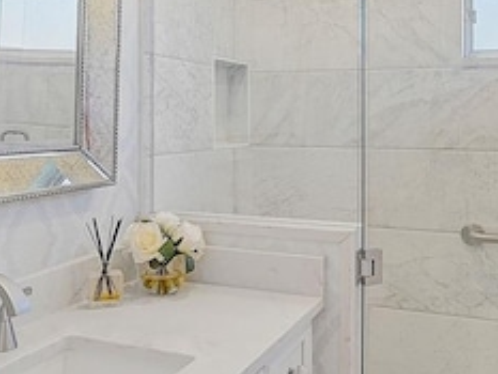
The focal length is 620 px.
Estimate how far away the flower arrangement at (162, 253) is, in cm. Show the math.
Edges: (165, 212), (165, 295)
True size ≈ 22.7 cm
Size in pixels = 295 - 212 = 83 px
Distance from the camera = focal length * true size / size in pixels = 620 * 22.7 / 83 = 169.6 cm
